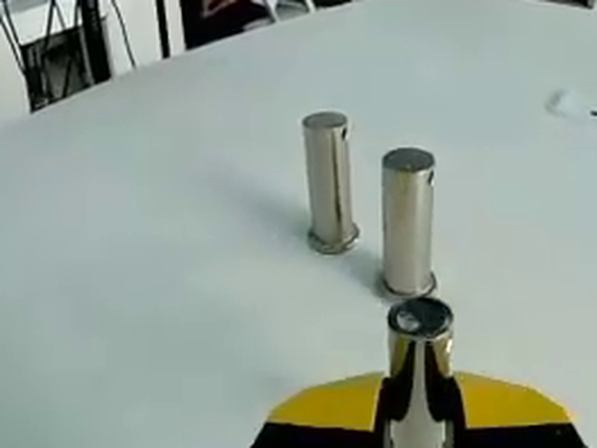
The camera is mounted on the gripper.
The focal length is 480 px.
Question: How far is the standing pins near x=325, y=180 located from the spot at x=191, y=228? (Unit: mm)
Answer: 88 mm

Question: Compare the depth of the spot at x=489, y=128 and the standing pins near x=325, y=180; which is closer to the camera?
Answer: The standing pins near x=325, y=180

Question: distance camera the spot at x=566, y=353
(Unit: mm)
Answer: 161 mm

